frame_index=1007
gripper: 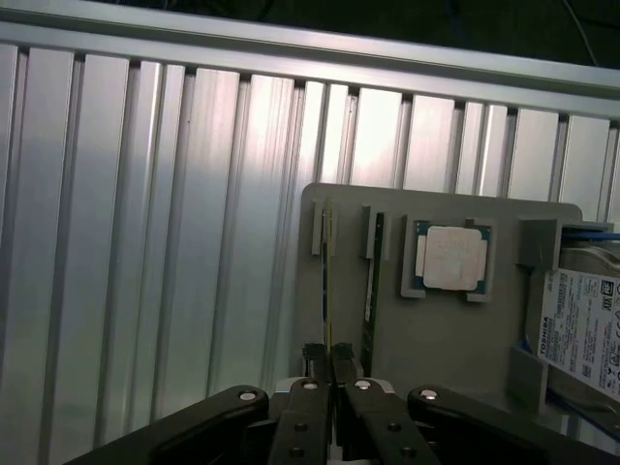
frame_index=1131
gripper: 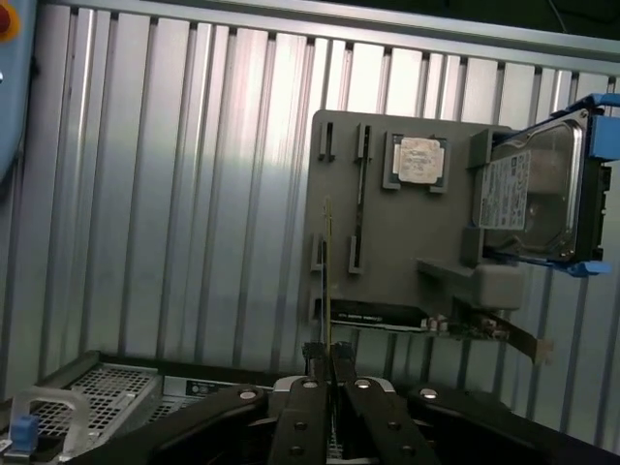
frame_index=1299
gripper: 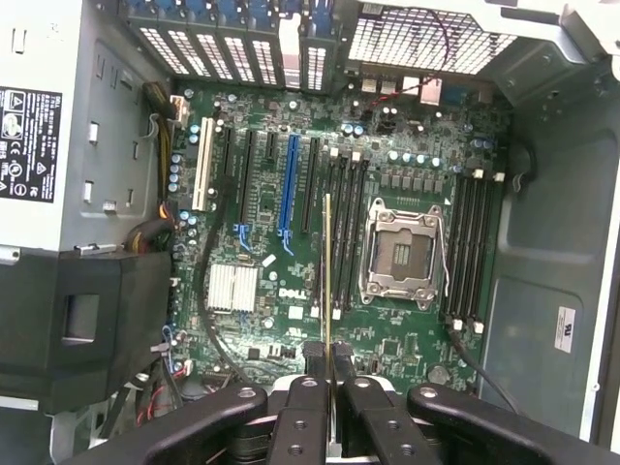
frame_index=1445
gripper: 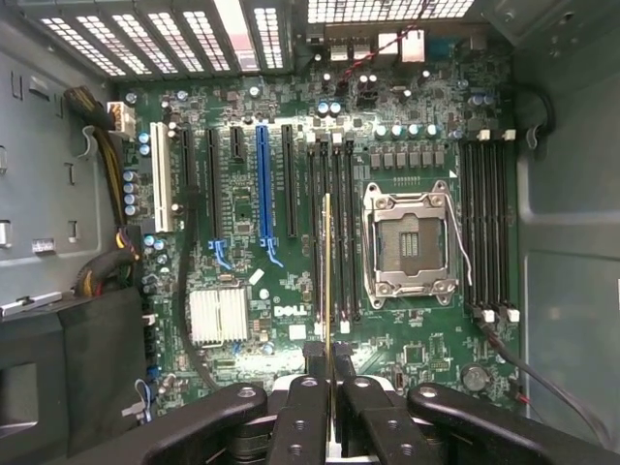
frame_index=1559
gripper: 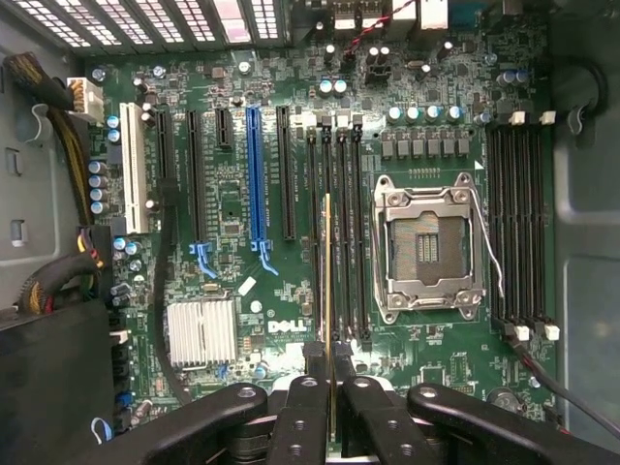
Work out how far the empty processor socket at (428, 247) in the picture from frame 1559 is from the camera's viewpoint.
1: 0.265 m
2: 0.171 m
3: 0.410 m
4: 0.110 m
1
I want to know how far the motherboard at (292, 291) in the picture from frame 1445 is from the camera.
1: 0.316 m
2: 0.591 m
1
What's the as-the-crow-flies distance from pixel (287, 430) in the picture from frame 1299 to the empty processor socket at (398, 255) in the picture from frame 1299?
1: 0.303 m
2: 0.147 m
1
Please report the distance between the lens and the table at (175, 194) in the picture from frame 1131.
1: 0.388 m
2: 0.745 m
1
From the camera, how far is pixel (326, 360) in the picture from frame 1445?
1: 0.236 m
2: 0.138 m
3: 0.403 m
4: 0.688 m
2
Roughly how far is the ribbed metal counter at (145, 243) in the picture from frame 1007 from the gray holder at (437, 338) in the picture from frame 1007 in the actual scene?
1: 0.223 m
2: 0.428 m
1
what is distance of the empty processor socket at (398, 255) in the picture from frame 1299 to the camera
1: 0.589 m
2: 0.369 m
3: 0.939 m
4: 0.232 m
2
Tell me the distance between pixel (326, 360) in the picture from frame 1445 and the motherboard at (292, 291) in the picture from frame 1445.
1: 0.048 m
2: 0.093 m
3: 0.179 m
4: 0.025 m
3
